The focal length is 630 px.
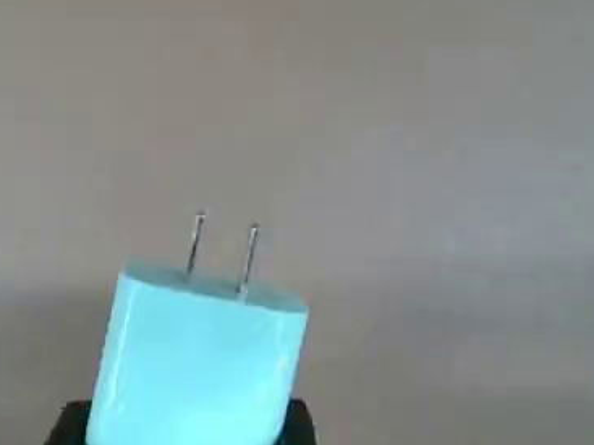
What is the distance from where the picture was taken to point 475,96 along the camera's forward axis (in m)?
0.254

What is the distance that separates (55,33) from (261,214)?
0.366 ft

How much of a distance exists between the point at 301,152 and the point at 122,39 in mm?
86

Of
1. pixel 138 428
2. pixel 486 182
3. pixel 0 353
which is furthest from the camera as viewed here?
pixel 486 182

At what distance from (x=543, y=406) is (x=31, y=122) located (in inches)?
8.81

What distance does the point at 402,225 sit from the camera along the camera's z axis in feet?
0.809

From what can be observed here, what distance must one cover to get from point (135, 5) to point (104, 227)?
0.299ft

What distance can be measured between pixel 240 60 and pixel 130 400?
0.518 feet

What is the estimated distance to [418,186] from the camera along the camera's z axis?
0.249m

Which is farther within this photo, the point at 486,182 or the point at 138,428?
the point at 486,182

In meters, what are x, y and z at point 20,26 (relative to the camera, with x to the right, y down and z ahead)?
(-0.113, -0.080, 0.242)

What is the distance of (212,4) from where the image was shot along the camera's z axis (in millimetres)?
249

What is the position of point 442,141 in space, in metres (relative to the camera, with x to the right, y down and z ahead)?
(0.056, -0.032, 0.251)

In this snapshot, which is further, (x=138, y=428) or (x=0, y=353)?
(x=0, y=353)

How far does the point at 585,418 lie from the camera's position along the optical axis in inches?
9.66

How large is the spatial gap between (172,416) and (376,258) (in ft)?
0.432

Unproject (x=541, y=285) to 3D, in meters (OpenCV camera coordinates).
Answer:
(0.091, 0.024, 0.249)

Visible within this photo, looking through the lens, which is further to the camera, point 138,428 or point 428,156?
point 428,156

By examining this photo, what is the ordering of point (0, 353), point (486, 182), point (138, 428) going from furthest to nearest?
point (486, 182), point (0, 353), point (138, 428)

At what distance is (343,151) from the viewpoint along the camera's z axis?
0.248 meters

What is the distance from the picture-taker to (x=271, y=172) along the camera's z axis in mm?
245

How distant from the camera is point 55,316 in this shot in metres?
0.233

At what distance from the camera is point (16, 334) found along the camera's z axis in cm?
23.1
